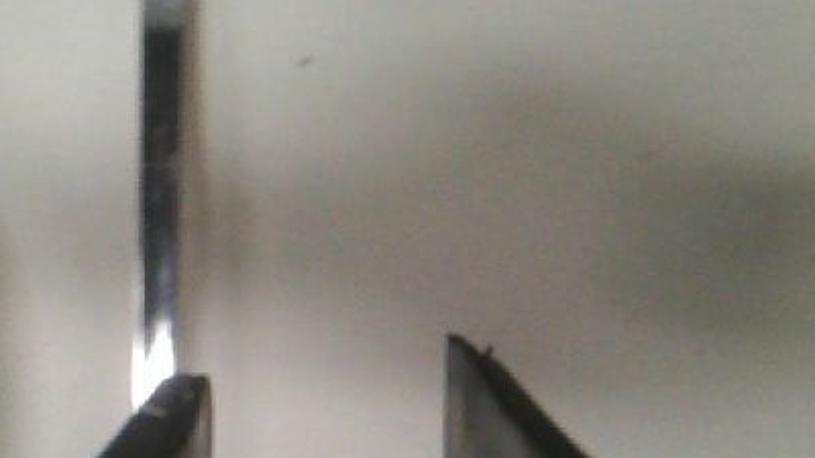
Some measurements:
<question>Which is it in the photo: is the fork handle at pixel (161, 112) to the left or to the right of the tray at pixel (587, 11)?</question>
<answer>left</answer>
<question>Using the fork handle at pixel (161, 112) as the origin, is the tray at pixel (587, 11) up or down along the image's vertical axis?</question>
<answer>up</answer>
